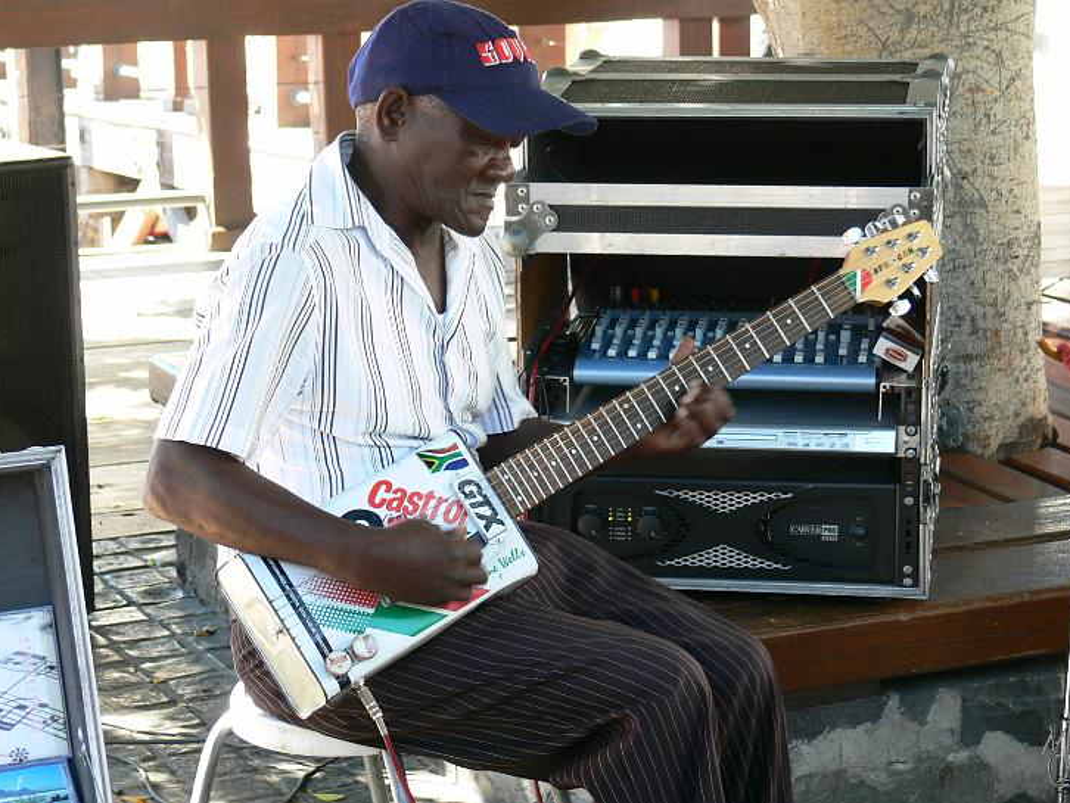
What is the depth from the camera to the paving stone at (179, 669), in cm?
386.7
